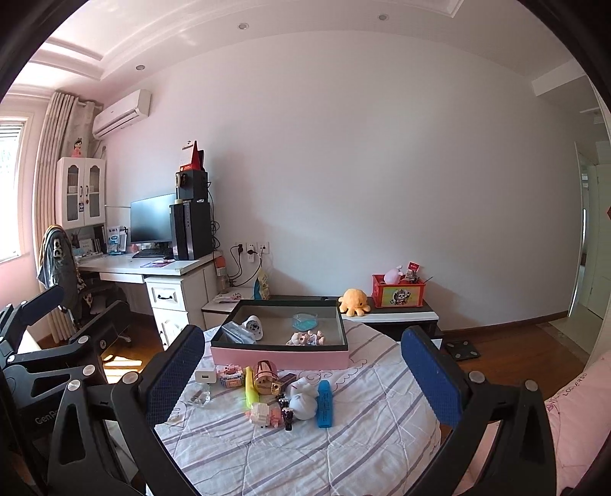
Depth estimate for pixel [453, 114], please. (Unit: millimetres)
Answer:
Approximately 1275 millimetres.
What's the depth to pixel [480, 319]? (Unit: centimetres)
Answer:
155.9 centimetres.
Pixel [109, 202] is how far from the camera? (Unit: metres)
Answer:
Maybe 1.792 metres.
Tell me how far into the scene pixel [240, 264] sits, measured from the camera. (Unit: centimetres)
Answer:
168.9 centimetres from the camera.
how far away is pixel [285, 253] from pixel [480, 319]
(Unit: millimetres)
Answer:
Looks like 1751 millimetres.
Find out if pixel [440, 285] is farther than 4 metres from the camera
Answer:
No.
